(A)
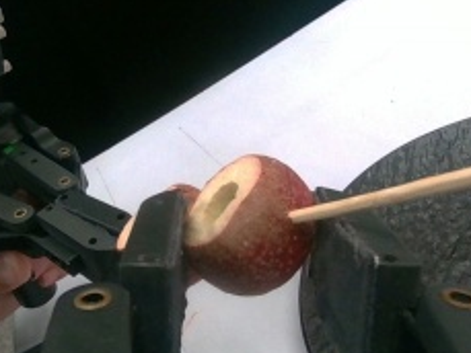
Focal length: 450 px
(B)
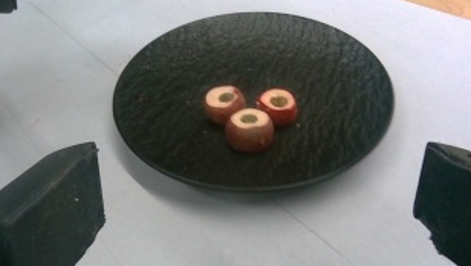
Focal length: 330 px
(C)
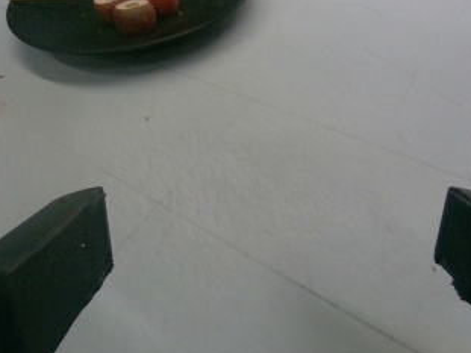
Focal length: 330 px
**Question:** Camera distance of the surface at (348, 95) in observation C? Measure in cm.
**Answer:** Roughly 21.0 cm.

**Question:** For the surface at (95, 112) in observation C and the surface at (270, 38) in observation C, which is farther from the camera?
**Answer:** The surface at (270, 38) in observation C is the more distant one.

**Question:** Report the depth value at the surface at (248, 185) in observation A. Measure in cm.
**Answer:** The depth is 8.6 cm.

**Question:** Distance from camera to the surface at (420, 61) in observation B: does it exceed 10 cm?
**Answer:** yes

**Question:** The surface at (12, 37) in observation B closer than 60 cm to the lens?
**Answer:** yes

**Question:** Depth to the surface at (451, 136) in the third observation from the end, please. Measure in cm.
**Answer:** Approximately 25.4 cm.

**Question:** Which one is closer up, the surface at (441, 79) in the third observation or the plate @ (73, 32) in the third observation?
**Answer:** The nearer one is the surface at (441, 79) in the third observation.

